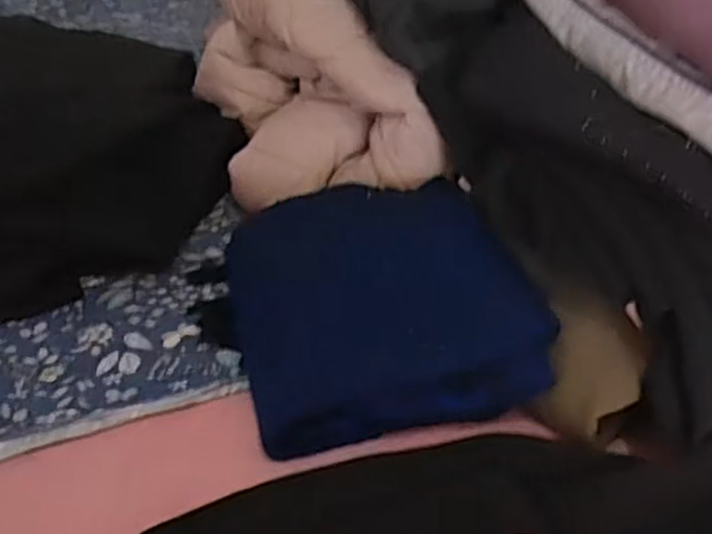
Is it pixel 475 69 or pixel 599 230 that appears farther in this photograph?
pixel 475 69

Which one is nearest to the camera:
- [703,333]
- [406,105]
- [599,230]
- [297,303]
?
[703,333]

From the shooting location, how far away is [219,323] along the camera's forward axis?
533 mm

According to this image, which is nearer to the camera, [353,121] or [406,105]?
[406,105]

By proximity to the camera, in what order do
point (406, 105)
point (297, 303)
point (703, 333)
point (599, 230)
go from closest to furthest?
point (703, 333)
point (599, 230)
point (297, 303)
point (406, 105)

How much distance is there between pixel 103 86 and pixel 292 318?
0.370m

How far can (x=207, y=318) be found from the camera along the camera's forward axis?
1.762 ft

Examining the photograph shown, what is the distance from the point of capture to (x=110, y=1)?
1157 millimetres

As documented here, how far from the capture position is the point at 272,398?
44.7cm

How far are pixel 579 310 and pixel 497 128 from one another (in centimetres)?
13.0

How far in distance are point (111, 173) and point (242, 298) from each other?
0.579ft

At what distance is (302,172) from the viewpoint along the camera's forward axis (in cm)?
60.7

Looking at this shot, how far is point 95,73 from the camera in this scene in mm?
737

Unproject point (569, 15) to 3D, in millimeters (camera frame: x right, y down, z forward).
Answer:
(132, -156, 474)

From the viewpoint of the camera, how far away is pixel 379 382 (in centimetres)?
43.6

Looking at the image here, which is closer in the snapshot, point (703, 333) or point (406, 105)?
point (703, 333)

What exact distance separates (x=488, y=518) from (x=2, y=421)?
286 mm

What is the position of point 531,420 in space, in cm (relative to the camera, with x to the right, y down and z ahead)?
(10.0, 8.7, 43.7)

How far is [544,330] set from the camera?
0.437 m

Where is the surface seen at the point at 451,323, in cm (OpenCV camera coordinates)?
(5.6, 3.3, 45.4)

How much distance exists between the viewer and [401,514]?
381 mm

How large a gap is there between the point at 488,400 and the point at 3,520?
25.8 cm

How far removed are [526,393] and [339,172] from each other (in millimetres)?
253
